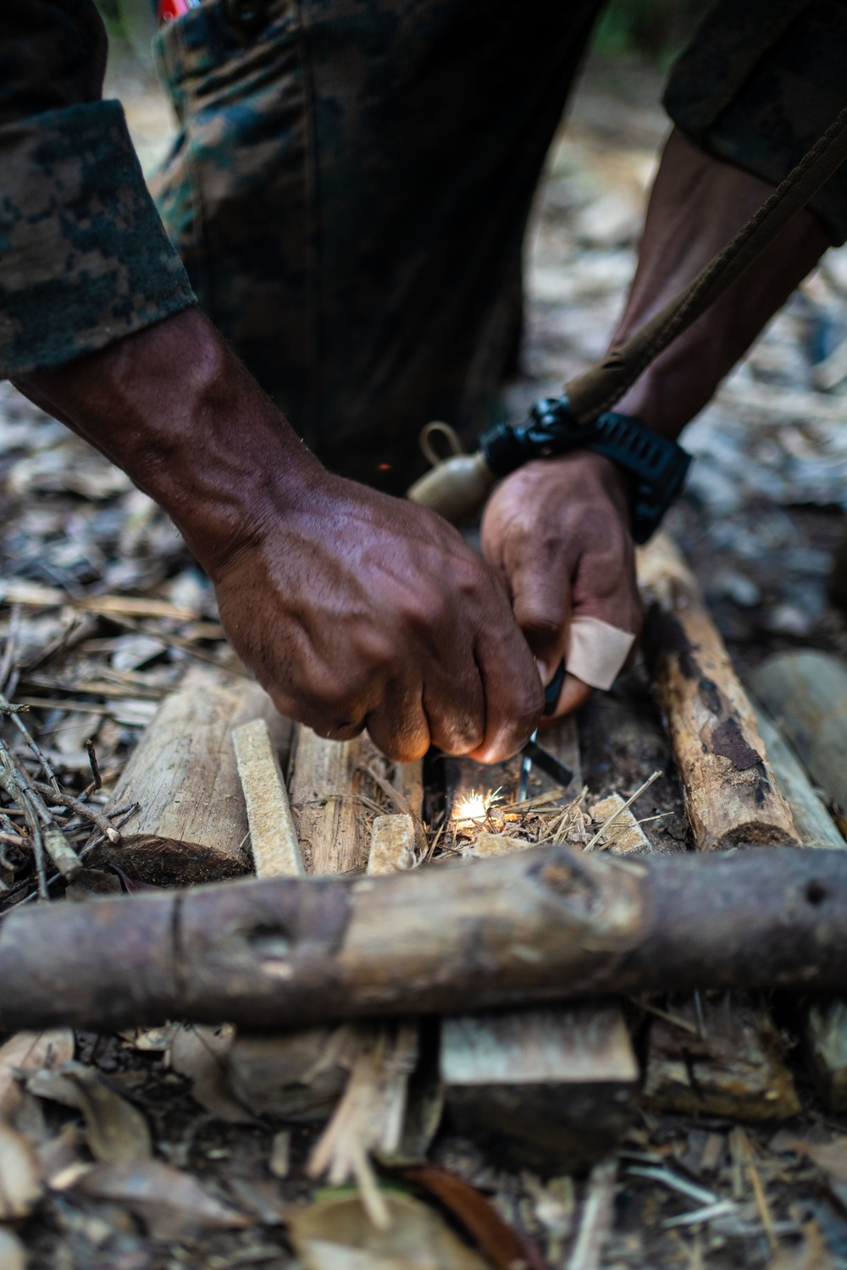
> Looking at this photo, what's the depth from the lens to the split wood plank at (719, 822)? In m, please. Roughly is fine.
Roughly 0.35 meters.
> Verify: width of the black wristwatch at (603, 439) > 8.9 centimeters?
No.
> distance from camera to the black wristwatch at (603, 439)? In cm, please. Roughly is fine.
Roughly 45 centimeters.
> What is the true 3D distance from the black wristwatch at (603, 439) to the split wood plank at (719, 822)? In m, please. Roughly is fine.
Roughly 0.18 meters.
